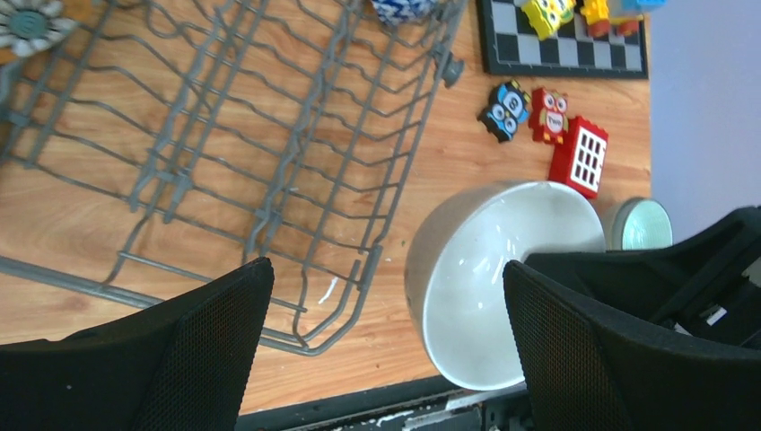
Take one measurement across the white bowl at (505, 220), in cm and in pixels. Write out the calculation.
Actual span: about 10.6 cm
Edges: (434, 364), (547, 182)
Apparent span = sqrt((547 - 434)^2 + (364 - 182)^2) = 214 px
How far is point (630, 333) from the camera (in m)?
0.078
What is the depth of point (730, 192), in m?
0.574
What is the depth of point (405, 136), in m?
0.430
